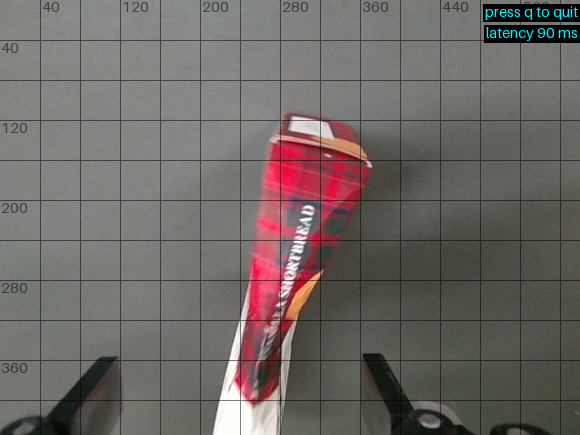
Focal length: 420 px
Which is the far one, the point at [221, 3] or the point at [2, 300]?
the point at [2, 300]
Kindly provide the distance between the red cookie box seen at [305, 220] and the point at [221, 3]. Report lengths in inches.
around 6.0 inches
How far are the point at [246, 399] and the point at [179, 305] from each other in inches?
around 4.9 inches
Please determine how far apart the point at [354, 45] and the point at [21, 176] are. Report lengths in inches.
around 9.0 inches
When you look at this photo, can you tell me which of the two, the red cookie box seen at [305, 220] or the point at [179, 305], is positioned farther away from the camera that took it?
the point at [179, 305]
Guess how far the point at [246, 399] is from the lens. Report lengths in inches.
around 7.7 inches
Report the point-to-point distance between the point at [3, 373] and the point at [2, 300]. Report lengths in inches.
around 2.6 inches
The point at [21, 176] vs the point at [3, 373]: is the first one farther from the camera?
no
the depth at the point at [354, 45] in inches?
around 9.8 inches
